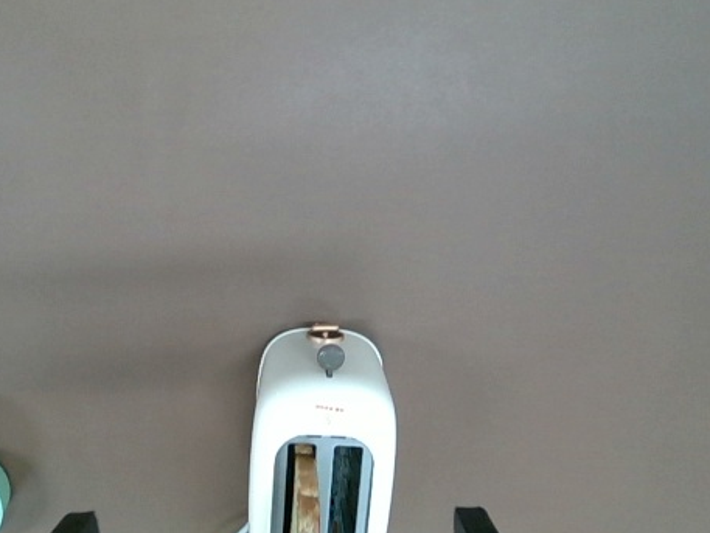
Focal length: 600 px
Input: Any idea how far the point at <342, 92> is from the point at <699, 8>, in millimeters?
Output: 361 mm
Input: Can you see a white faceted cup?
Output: No
Input: What's the depth of the toaster in this frame, in millimeters?
Output: 528 mm
Input: What's the distance from my viewpoint to the point at <358, 257>, in millimeters?
Output: 654 mm
